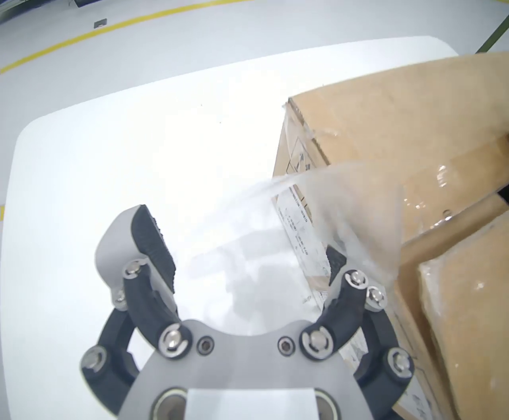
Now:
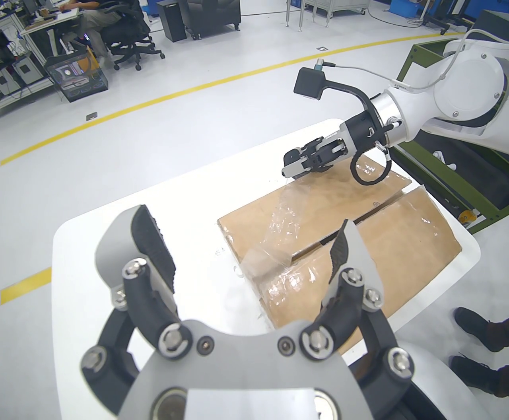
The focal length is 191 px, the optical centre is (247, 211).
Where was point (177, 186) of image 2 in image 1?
[196, 86]
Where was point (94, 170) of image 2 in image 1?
[97, 86]
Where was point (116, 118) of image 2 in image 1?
[128, 27]
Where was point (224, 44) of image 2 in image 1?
out of view
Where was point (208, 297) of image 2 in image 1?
[228, 258]
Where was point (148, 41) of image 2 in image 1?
out of view
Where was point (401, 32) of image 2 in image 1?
out of view
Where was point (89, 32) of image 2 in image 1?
out of view
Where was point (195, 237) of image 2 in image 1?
[216, 164]
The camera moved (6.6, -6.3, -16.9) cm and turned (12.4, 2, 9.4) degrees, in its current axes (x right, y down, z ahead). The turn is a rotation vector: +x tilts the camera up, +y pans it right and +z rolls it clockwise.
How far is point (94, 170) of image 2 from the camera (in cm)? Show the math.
Same point in image 1: (97, 86)
Lens distortion: too large to triangulate
Estimated depth ≈ 144.9 cm
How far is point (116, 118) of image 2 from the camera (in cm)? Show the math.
Same point in image 1: (128, 27)
Lens distortion: too large to triangulate
Estimated depth ≈ 178.9 cm
